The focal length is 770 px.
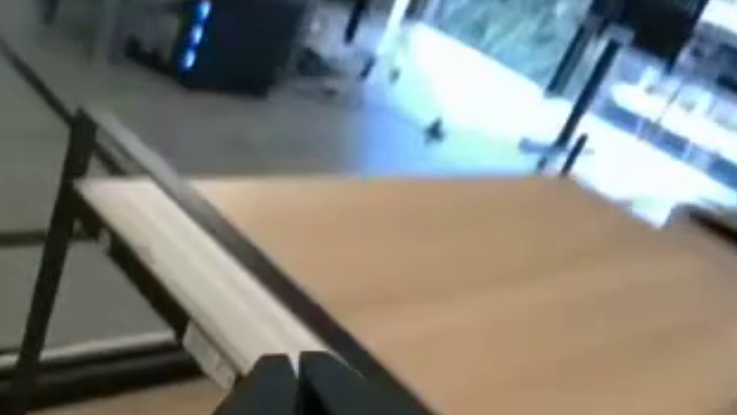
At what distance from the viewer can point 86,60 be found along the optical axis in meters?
3.112

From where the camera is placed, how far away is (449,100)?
4.549m

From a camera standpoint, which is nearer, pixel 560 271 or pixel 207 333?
pixel 207 333

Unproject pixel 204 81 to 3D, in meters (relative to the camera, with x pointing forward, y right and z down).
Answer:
(3.286, -0.709, -0.543)

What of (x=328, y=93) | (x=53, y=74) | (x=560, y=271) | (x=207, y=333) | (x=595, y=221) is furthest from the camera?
(x=328, y=93)

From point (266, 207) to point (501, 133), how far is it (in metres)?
4.155

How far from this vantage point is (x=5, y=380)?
1.208ft

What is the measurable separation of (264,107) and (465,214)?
9.915 ft

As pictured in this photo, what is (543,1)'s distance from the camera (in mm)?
4324

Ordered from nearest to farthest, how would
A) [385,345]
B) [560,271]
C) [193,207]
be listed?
[385,345]
[193,207]
[560,271]

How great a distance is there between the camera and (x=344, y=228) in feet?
1.172

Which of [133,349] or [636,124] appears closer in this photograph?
[133,349]

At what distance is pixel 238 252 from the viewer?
0.293 meters

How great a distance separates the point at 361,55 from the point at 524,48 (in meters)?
0.869

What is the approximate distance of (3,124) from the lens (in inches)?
97.36

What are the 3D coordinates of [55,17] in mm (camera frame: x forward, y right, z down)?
(3438, -1455, -892)

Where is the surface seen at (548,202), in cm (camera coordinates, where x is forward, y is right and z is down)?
(51.8, 11.1, -0.2)

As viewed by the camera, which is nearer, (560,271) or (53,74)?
(560,271)

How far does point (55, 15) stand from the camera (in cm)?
346.5

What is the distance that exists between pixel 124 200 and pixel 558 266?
233 mm

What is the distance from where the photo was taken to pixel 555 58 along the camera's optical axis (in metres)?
4.313

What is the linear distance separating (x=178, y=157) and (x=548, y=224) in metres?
2.222

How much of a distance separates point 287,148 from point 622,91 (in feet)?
6.344
